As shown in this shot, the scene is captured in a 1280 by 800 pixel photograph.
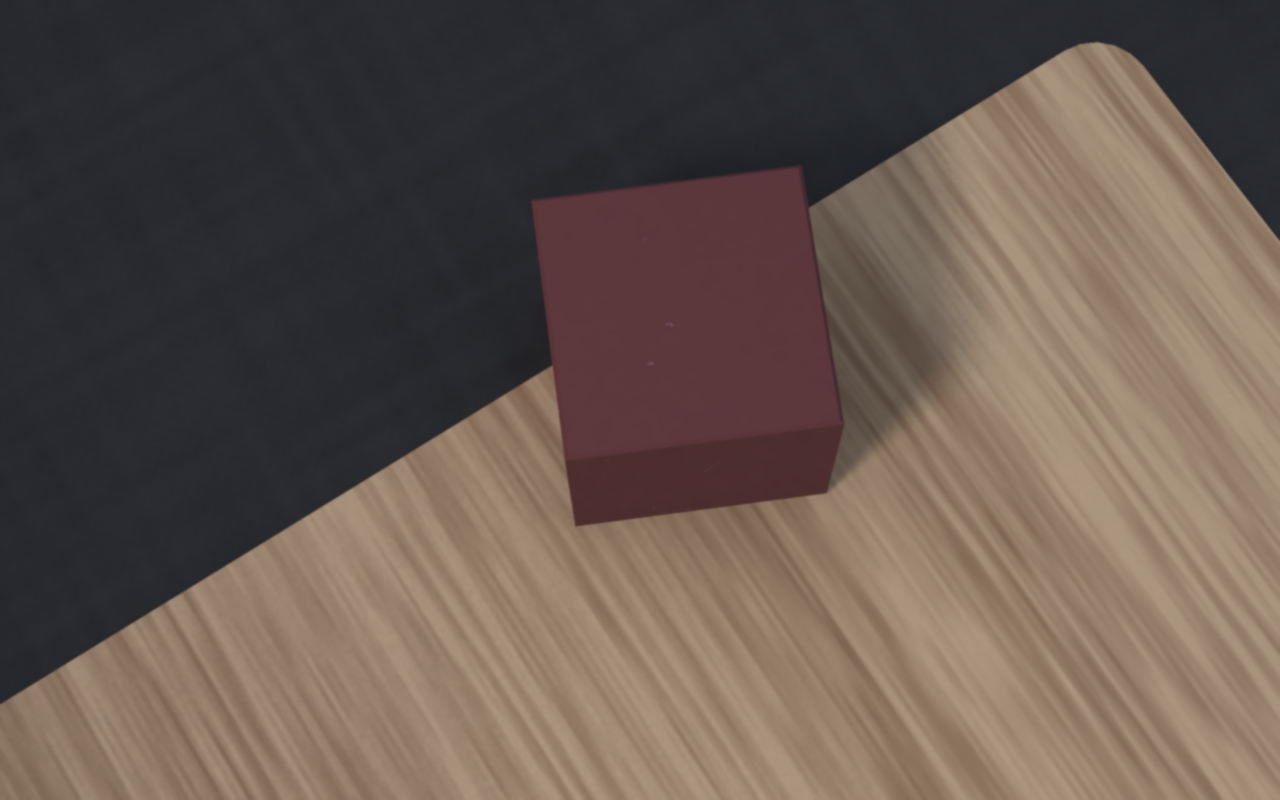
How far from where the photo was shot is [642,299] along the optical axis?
344mm

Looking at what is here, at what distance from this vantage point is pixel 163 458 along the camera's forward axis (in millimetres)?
381

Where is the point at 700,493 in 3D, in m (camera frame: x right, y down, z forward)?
(0.009, 0.015, 0.366)

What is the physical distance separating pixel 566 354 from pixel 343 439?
5.6 centimetres

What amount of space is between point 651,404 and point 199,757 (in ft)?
0.307

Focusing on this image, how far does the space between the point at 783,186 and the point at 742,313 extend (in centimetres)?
2.1

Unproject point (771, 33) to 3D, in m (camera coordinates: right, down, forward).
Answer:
(0.023, -0.063, 0.401)

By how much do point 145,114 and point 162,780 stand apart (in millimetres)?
113

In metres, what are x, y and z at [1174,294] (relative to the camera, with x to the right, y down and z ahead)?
(0.088, -0.017, 0.386)

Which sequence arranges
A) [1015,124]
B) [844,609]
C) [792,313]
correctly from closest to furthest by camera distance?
1. [792,313]
2. [844,609]
3. [1015,124]

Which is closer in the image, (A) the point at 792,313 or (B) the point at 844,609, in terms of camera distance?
(A) the point at 792,313

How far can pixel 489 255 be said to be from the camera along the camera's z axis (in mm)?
390

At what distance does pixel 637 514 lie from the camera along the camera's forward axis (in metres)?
0.373

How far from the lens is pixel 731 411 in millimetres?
339

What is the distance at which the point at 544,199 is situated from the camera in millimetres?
349

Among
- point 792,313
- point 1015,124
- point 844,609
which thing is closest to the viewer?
point 792,313

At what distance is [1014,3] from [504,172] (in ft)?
0.304

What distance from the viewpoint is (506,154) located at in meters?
0.396

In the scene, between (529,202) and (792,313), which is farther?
(529,202)

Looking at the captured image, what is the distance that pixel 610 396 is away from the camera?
34.0 centimetres

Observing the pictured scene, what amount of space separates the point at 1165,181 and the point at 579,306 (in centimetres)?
11.1

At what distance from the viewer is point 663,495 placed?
0.364m
